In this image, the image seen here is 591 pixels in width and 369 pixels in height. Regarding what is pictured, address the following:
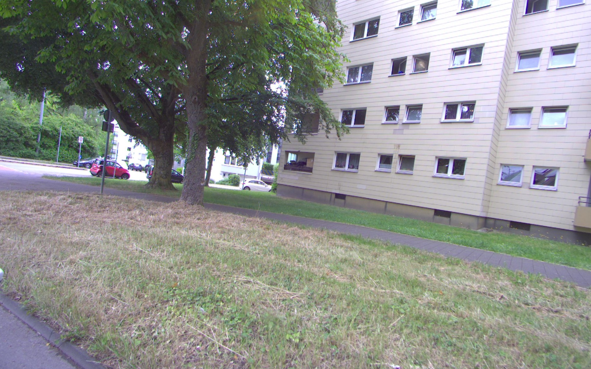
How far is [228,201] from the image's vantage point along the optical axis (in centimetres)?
1457

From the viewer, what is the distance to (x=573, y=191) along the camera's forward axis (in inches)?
523

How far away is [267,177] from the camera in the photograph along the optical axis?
49.7 metres

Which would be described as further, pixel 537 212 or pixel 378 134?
pixel 378 134

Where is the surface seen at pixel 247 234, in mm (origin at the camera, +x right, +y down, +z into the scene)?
(-938, 936, 6020)

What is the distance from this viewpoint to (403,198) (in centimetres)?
1668

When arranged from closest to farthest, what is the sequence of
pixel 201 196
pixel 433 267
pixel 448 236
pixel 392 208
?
pixel 433 267
pixel 201 196
pixel 448 236
pixel 392 208

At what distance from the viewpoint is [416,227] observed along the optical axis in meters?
12.8

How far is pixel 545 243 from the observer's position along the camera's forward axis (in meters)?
11.8

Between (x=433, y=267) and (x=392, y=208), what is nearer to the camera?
(x=433, y=267)

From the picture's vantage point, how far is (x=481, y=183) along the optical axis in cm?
1430

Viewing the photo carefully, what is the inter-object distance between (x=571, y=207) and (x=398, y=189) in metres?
7.23

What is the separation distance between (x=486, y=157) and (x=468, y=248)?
731cm

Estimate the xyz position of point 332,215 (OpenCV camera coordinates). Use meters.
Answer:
(1.64, 1.30, 13.69)

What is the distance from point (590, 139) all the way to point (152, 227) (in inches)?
639

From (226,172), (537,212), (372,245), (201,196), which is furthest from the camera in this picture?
(226,172)

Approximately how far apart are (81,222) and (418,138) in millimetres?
15263

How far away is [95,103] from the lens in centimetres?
1827

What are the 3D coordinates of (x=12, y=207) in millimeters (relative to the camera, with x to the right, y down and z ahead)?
(-5821, 459, 6389)

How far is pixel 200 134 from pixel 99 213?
10.0ft

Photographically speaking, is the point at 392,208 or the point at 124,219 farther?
the point at 392,208

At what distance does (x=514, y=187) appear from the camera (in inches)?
578

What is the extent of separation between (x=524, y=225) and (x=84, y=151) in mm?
47663
